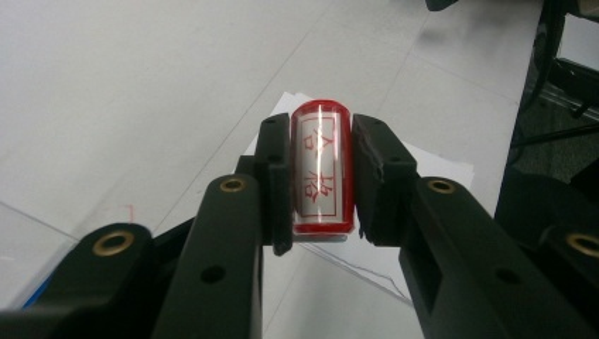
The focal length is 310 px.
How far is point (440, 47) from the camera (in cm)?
29.7
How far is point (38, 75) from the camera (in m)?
0.243
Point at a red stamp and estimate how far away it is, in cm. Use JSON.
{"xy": [322, 170], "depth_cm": 10.4}
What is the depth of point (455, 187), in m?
0.079
